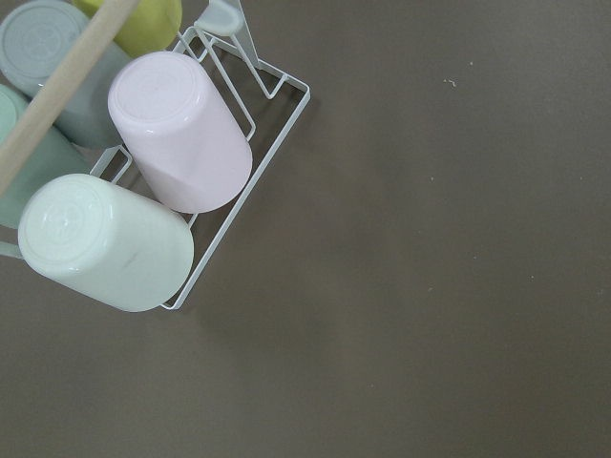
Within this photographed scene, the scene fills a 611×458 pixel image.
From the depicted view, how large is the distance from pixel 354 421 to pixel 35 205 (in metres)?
0.273

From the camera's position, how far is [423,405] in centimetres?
35.3

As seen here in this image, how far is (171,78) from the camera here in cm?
24.2

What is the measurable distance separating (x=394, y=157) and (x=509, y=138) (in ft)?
0.331

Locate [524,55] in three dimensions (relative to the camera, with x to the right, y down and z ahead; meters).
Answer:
(0.198, -0.160, 0.402)

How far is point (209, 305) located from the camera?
37.8 cm

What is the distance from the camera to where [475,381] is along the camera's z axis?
1.160 feet

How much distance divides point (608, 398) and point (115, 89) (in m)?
0.413

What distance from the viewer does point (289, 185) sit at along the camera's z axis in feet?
1.289

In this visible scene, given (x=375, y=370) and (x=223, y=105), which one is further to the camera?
(x=375, y=370)

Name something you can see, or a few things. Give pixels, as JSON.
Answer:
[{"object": "rack", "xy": [243, 193]}]

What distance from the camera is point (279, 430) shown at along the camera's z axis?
356 mm

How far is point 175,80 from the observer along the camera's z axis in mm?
242

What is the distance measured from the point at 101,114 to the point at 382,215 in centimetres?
22.8

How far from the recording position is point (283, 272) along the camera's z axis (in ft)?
1.243

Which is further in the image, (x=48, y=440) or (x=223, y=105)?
(x=48, y=440)

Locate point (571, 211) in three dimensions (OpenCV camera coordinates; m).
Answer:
(0.224, -0.017, 0.374)

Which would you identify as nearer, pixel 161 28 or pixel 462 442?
pixel 161 28
